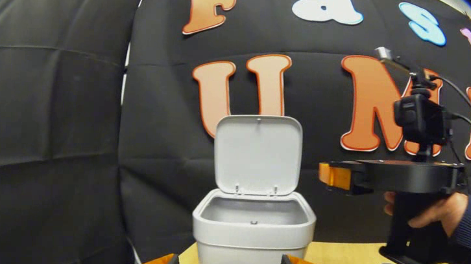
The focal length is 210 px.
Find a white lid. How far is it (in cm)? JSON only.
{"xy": [256, 138], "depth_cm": 52.7}
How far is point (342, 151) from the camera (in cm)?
60.6
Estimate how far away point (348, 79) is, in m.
0.538
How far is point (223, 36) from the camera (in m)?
0.661
